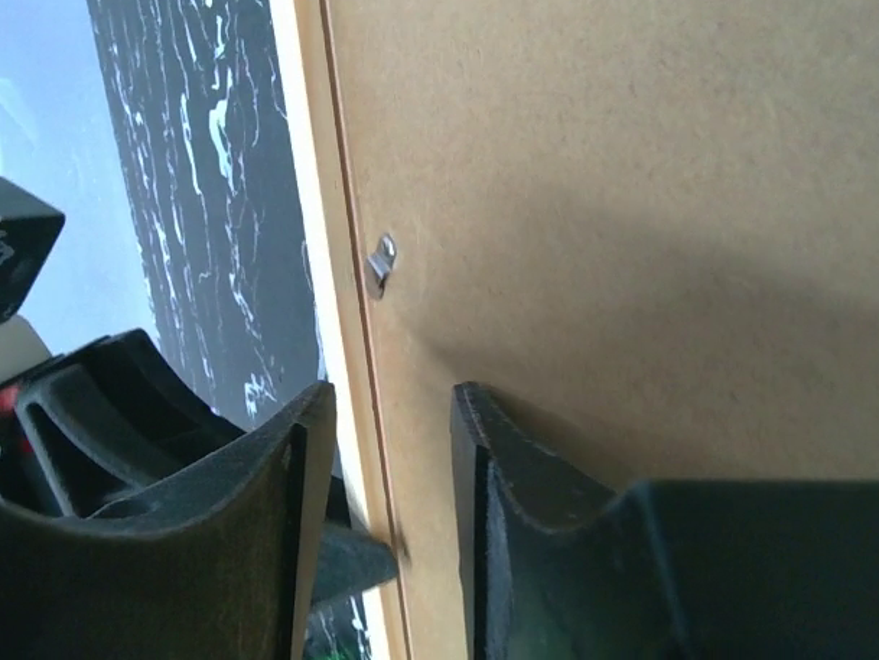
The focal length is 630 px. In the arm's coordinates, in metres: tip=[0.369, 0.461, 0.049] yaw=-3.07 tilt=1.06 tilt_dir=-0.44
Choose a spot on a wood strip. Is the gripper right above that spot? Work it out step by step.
Wood strip: pixel (296, 6)
Spot straight below the gripper: (430, 380)
Gap right in the image: about -0.048 m
Gap up in the image: about 0.085 m
Image right, in the arm's axes = (cos(yaw), sin(yaw)) = (cos(-3.07), sin(-3.07)) = (-0.997, -0.072)
Image up, in the arm's axes = (-sin(yaw), cos(yaw)) = (0.072, -0.997)
Move = gap right * image right + gap up * image up = -0.048 * (-0.997, -0.072) + 0.085 * (0.072, -0.997) = (0.054, -0.081) m
Goal = tip + move = (0.369, 0.461) + (0.054, -0.081) = (0.423, 0.380) m
Length of the move = sqrt(0.054^2 + (-0.081)^2) = 0.097 m
Lined up (within 0.02 m)? 0.097 >= 0.02, so no
